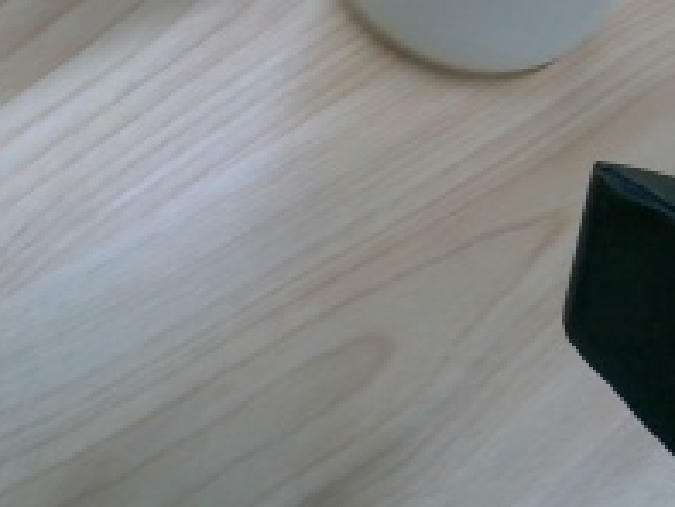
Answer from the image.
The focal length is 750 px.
depth of the spot at column 221, row 371
(Unit: cm) Tell me briefly. Answer: It's 14.6 cm away.
Check whether the distance from the camera to the spot at column 221, row 227 exceeds 10 cm. Answer: yes
Depth check: which is nearer the camera, the spot at column 162, row 179 or the spot at column 628, row 63? Tell me briefly. Answer: The spot at column 162, row 179.
How far into the scene is the spot at column 399, row 121, counting from the camera (cm)? Tell me briefly. Answer: About 18.3 cm from the camera.
How far does the camera sit from the spot at column 649, row 46 (cm)? Tell me briefly. Answer: The camera is 21.0 cm from the spot at column 649, row 46.
Estimate depth: the spot at column 149, row 320. (Unit: cm) Tell me briefly. Answer: Roughly 14.8 cm from the viewpoint.
